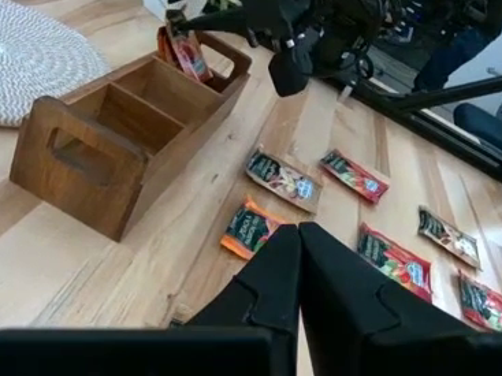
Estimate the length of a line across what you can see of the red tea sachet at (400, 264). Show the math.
Actual size ≈ 7.3 cm
Endpoints: (360, 239), (430, 283)
Size in pixels = √((430 − 360)² + (283 − 239)²) = 83 px
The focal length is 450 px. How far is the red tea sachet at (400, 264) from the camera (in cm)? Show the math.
Depth = focal length × actual size ÷ size in pixels = 450 × 7.3 ÷ 83 = 39.6 cm
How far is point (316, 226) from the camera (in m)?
0.104
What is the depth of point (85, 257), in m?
0.254
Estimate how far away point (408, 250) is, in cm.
43.0
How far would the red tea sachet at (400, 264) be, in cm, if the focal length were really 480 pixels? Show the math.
Depth = focal length × actual size ÷ size in pixels = 480 × 7.3 ÷ 83 = 42.2 cm
